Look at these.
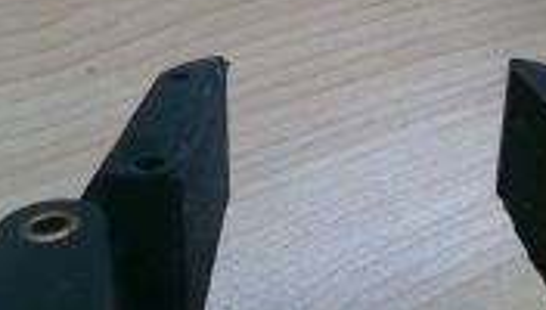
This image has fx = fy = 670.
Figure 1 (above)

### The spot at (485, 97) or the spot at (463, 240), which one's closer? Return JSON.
{"value": "spot at (463, 240)"}

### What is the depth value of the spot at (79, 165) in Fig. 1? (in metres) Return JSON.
{"value_m": 0.161}

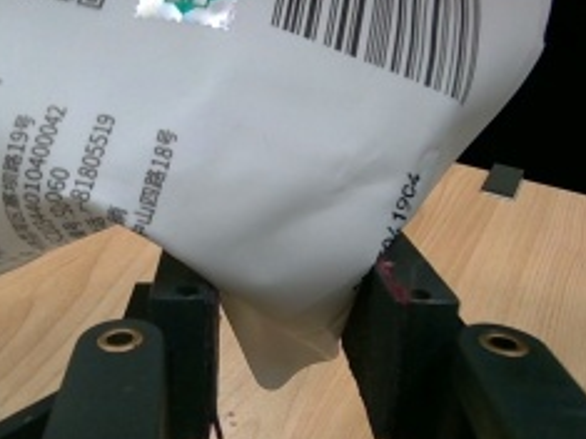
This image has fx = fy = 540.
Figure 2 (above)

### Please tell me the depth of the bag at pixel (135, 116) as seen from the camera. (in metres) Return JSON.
{"value_m": 0.068}

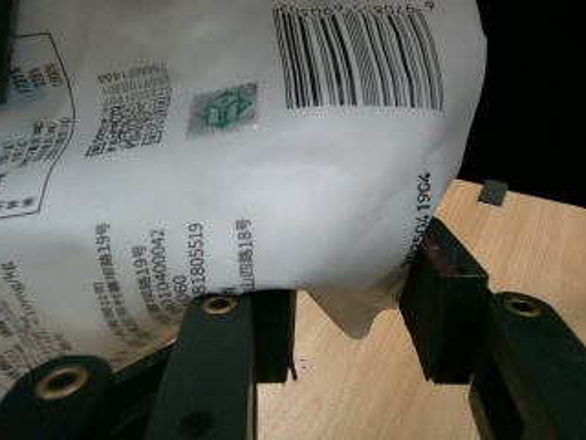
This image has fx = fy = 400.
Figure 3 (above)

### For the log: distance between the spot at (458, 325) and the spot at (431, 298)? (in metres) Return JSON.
{"value_m": 0.007}

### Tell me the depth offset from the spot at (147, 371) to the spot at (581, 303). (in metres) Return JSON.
{"value_m": 0.186}

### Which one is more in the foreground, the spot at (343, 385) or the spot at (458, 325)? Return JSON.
{"value": "spot at (458, 325)"}

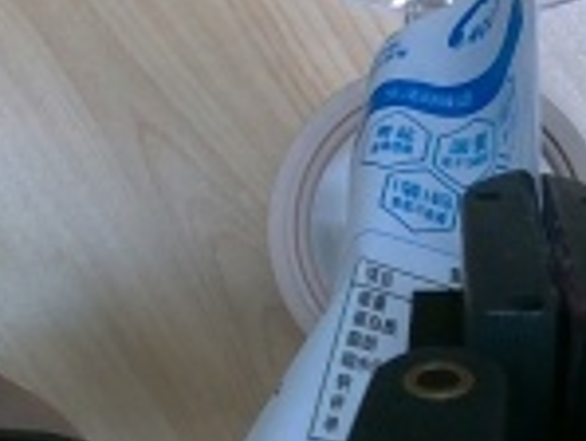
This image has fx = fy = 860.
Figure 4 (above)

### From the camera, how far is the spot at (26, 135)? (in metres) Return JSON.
{"value_m": 0.303}

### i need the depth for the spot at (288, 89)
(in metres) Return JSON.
{"value_m": 0.295}

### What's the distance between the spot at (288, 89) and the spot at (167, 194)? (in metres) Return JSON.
{"value_m": 0.054}

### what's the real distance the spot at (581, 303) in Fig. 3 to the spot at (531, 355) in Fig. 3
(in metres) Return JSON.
{"value_m": 0.247}

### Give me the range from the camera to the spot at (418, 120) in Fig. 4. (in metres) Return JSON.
{"value_m": 0.158}

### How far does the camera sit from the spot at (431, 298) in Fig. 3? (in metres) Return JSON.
{"value_m": 0.075}

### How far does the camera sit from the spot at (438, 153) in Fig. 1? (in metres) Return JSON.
{"value_m": 0.177}

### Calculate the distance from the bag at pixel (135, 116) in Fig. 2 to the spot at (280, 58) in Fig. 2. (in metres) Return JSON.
{"value_m": 0.021}

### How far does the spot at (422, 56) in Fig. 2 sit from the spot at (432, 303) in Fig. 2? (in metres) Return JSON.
{"value_m": 0.033}

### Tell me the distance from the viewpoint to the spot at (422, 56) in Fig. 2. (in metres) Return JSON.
{"value_m": 0.076}

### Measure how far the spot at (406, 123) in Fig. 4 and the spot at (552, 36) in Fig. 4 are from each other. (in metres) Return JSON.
{"value_m": 0.153}

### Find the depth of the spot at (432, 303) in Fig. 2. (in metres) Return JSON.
{"value_m": 0.074}

